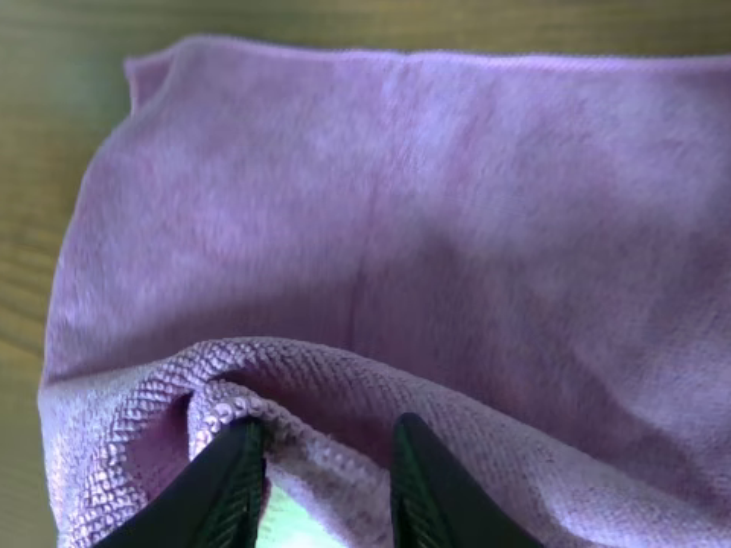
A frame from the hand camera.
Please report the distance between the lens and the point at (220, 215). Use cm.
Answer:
Roughly 22.3 centimetres
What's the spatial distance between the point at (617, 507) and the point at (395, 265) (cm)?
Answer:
Roughly 10.7 centimetres
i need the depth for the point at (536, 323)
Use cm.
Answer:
Roughly 18.6 centimetres
